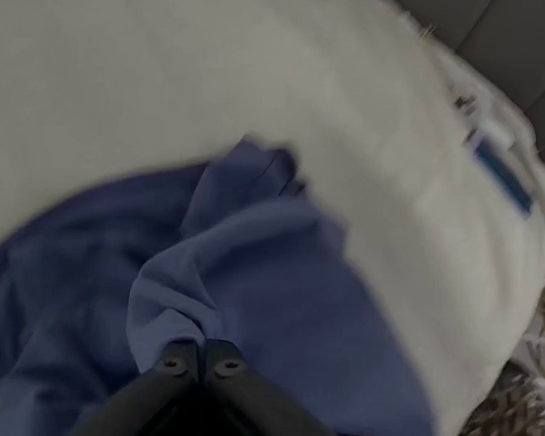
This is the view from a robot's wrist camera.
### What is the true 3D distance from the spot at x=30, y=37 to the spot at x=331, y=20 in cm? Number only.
42.8

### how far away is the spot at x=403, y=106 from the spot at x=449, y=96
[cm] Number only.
13.3

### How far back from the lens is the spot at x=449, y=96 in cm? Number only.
50.9

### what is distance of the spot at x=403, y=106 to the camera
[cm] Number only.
44.8

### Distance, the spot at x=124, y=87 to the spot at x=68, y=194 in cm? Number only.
12.6

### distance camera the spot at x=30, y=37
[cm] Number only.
27.9

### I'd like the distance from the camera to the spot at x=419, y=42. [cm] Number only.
56.0

